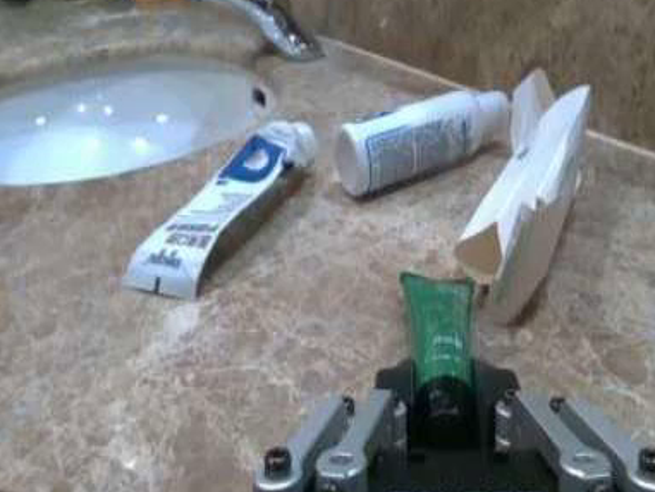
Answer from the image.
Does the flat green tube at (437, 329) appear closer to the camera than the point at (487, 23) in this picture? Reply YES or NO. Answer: YES
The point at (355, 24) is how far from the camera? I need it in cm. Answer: Depth: 70.9 cm.
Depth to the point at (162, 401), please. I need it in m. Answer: It's roughly 0.254 m from the lens.
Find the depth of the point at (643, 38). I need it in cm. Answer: Its depth is about 37.2 cm.
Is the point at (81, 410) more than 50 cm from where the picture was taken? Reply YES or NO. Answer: NO
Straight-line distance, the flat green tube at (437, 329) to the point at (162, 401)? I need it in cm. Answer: My estimate is 12.4 cm.
